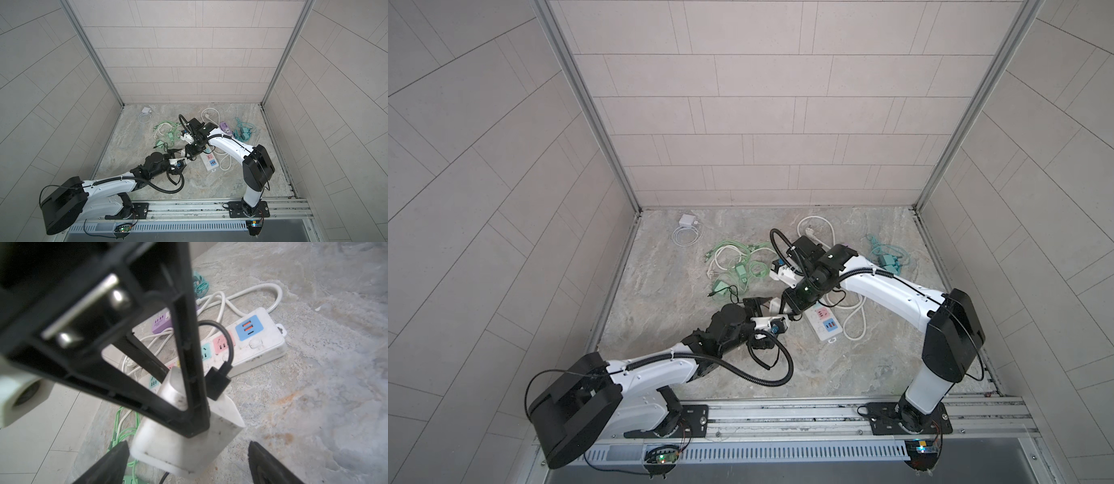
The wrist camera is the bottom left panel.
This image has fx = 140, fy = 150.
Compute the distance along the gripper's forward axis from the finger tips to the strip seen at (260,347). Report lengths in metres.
0.117 metres
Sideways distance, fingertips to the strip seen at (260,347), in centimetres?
right 10.2 centimetres
